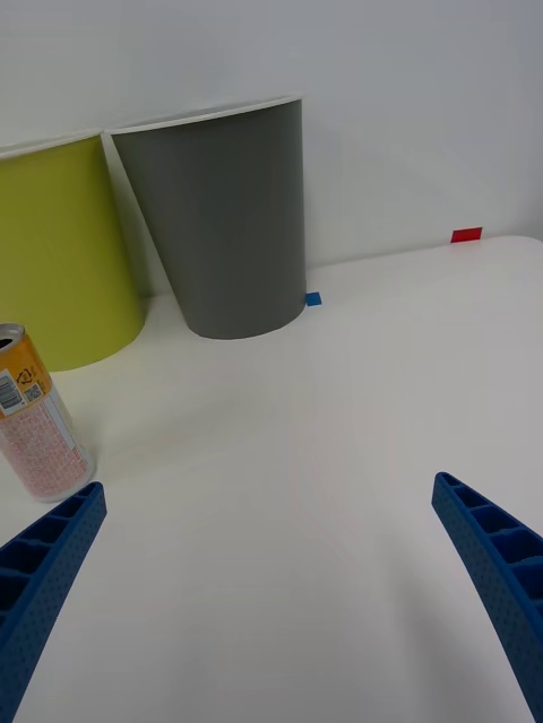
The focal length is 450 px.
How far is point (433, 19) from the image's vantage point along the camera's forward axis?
499 millimetres

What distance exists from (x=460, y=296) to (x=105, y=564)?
1.490 ft

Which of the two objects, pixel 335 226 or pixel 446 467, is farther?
pixel 335 226

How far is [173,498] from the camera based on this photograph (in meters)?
0.327

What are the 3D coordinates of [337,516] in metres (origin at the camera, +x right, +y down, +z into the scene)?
(0.047, 0.100, 0.293)

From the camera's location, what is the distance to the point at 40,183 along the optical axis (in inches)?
15.91

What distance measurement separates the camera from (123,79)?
51.0 cm

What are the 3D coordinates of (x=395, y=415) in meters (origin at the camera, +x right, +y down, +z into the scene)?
(0.105, 0.042, 0.366)

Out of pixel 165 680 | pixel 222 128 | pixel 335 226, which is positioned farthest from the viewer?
pixel 335 226

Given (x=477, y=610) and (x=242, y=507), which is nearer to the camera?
(x=477, y=610)

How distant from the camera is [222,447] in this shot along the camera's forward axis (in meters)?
0.366

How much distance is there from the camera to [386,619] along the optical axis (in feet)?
0.766

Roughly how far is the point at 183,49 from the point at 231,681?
59.2cm

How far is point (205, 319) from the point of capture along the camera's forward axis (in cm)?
50.5

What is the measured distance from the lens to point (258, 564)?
27.3cm

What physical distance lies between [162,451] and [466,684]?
0.259 metres

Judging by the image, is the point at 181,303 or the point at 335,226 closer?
the point at 181,303

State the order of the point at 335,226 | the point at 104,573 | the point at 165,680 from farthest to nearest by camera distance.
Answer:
the point at 335,226 → the point at 104,573 → the point at 165,680

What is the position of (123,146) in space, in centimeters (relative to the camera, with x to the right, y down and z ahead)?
(-13.2, -20.2, 40.7)

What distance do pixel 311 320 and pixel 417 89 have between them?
0.314 metres

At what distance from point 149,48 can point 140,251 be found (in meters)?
0.240

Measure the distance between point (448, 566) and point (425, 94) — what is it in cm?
54.1

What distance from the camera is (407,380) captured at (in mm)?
403
